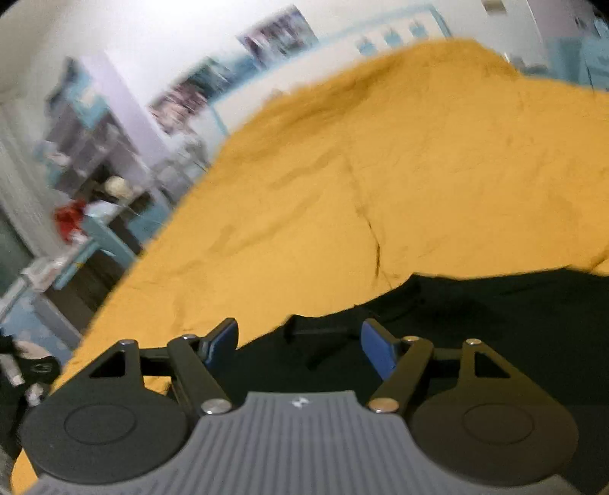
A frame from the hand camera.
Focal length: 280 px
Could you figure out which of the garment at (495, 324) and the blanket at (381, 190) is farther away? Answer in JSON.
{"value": "blanket"}

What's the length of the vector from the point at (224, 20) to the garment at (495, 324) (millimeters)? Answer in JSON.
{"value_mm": 1970}

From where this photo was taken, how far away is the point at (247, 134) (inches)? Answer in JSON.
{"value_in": 52.8}

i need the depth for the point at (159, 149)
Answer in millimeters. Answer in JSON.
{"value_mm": 1799}

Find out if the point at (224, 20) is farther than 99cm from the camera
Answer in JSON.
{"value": true}

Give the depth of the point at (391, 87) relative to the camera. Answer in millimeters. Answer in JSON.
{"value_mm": 1048}

